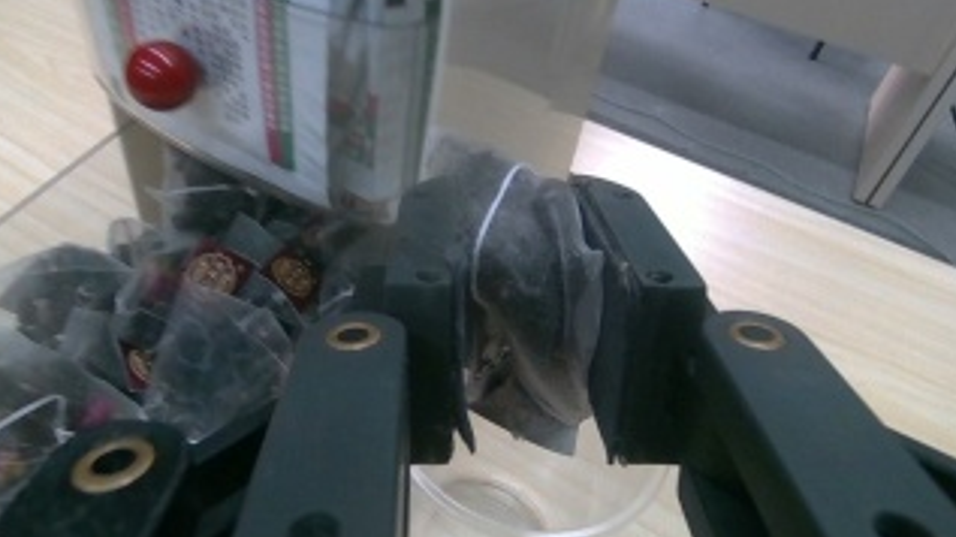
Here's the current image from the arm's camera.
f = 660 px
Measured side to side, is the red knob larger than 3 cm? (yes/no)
No
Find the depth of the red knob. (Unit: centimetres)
Somewhere near 15.5 cm.
